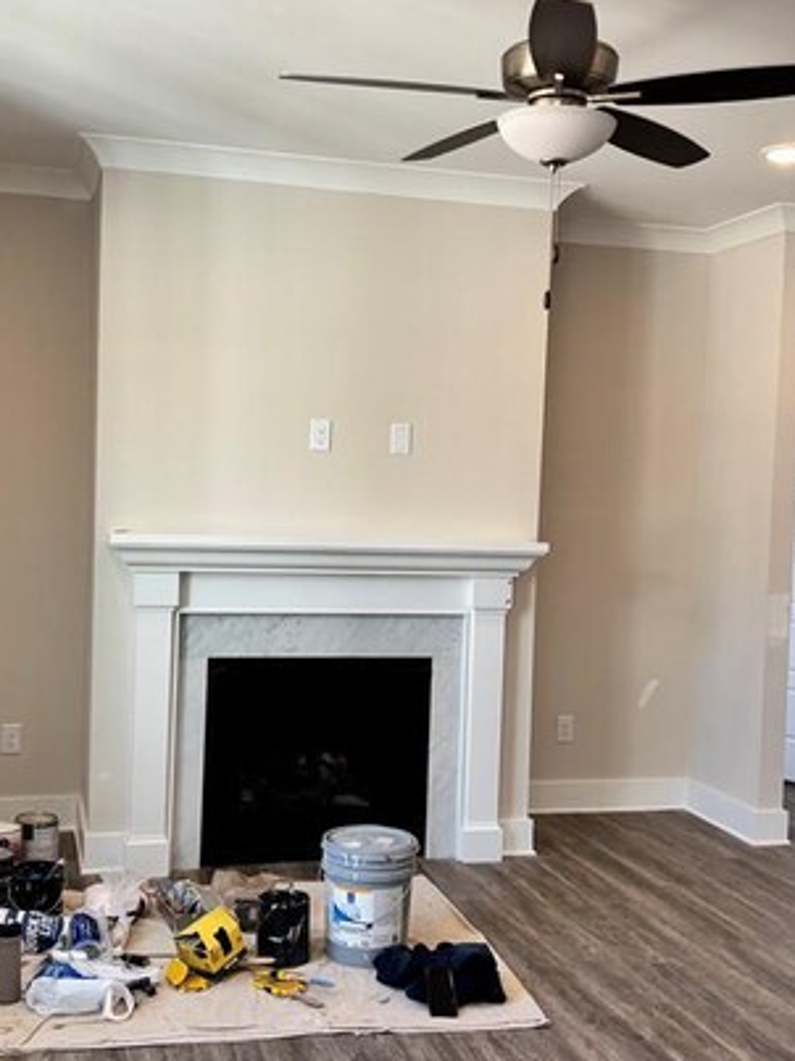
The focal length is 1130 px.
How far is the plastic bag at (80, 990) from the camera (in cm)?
294.5
